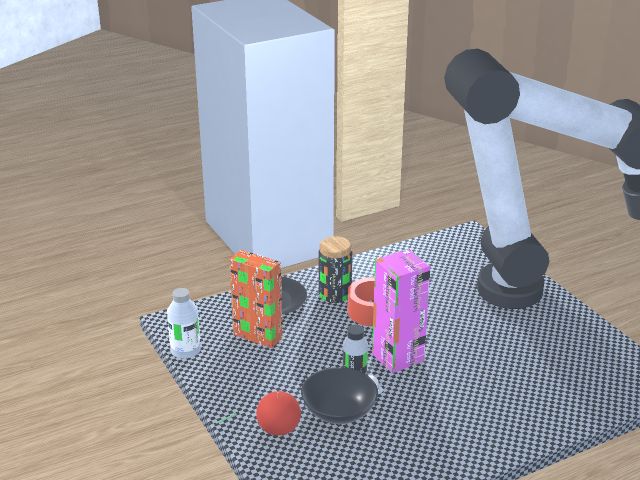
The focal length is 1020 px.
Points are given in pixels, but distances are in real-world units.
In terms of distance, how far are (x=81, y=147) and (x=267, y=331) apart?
8.748 feet

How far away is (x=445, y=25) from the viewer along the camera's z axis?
4363 millimetres

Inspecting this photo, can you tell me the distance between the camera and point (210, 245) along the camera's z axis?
366.1 cm

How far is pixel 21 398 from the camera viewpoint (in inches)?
115.75

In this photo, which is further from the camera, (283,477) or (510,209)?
(510,209)

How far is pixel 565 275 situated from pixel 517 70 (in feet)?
3.710

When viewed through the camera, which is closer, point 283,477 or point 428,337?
point 283,477

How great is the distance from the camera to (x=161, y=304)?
131.68 inches

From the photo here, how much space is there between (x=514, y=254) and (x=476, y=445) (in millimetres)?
432

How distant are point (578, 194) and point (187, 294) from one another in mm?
2491

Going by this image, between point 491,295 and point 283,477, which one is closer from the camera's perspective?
point 283,477

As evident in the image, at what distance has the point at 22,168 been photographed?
417.9 cm

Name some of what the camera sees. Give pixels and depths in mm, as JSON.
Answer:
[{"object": "bowl", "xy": [339, 394], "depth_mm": 1799}, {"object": "bottle", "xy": [183, 325], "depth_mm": 1858}]

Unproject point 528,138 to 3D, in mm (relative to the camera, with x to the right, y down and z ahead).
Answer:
(894, -435, 4370)

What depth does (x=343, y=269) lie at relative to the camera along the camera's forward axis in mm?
2007

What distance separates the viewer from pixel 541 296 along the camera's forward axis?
2054 millimetres

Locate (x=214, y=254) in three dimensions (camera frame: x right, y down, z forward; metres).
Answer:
(-0.373, 0.051, 3.609)

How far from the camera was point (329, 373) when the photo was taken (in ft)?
5.909
